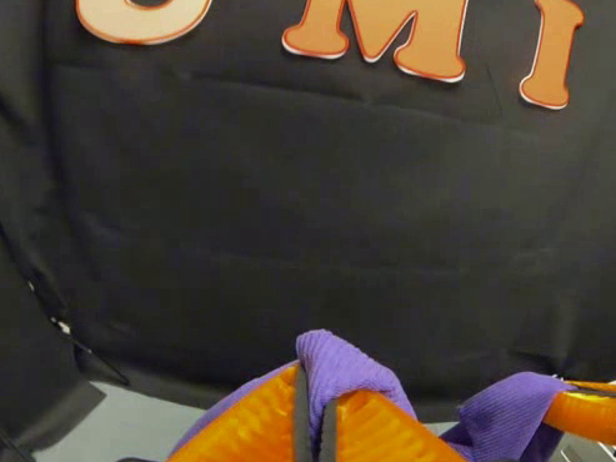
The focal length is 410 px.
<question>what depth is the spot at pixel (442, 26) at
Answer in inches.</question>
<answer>Approx. 22.7in</answer>
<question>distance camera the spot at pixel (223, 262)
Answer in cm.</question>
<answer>Approx. 79.2cm</answer>
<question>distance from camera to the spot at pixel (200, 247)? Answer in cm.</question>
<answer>Approx. 77.1cm</answer>
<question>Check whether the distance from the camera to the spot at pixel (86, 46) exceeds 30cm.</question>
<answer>Yes</answer>
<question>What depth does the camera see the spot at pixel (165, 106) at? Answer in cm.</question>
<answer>Approx. 62.4cm</answer>
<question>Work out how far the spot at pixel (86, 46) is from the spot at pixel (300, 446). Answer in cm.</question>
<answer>Approx. 74.1cm</answer>
